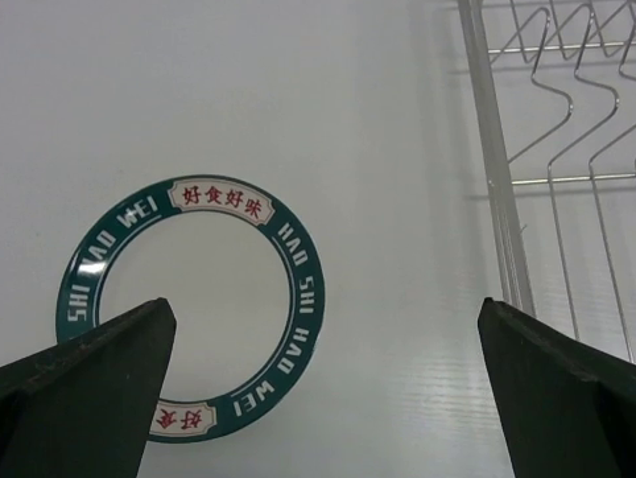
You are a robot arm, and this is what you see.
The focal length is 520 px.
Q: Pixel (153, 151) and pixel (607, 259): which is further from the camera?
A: Pixel (153, 151).
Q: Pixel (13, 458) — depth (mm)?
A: 80 millimeters.
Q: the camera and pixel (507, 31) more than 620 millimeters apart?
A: No.
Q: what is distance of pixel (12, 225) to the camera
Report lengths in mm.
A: 400 millimeters.
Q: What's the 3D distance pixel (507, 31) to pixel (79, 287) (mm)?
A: 387 millimeters.
